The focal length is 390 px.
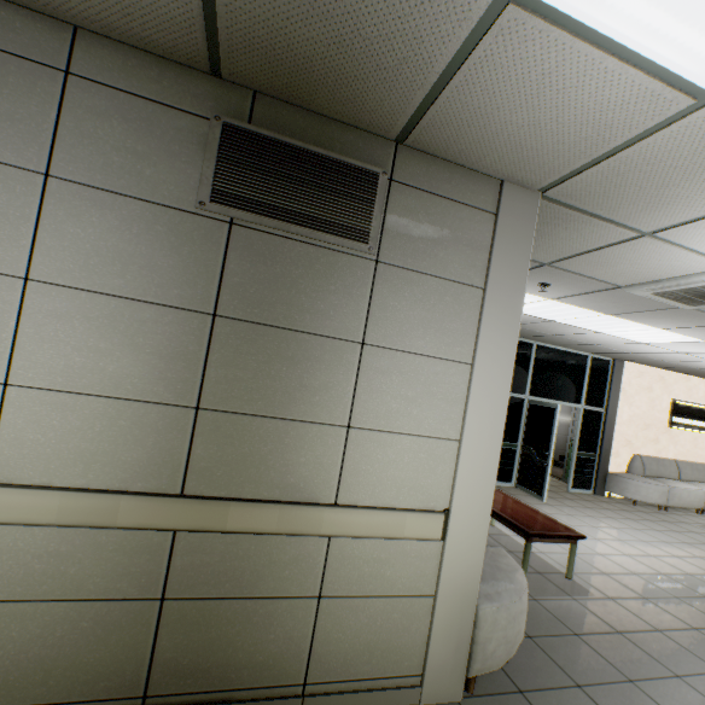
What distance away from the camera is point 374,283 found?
226 cm

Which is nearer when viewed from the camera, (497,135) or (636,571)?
(497,135)

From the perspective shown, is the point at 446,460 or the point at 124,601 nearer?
the point at 124,601

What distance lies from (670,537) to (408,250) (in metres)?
7.73

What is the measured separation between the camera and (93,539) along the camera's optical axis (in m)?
1.87

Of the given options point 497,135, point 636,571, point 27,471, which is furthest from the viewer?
point 636,571

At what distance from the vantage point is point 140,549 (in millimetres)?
1926

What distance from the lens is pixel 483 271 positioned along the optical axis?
96.5 inches

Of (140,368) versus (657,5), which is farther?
(140,368)

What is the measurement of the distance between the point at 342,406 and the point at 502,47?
177 centimetres

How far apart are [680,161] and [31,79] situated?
316 centimetres

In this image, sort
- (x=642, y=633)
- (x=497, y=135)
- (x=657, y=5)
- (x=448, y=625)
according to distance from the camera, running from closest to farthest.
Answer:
(x=657, y=5)
(x=497, y=135)
(x=448, y=625)
(x=642, y=633)

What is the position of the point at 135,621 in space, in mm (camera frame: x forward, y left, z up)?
(1918, 1076, -1341)

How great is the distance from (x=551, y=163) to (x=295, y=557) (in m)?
2.64

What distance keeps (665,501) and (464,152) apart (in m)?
9.91

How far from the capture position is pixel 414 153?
233cm

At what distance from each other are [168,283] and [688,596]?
6259 millimetres

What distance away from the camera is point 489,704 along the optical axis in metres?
2.37

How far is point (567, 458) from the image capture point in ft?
32.5

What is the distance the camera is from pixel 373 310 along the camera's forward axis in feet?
7.40

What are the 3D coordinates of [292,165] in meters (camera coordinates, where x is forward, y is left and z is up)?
(2.11, 0.32, 1.00)

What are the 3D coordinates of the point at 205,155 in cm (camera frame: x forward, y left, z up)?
(199, 74, 99)

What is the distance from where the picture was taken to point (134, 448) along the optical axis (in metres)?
1.92
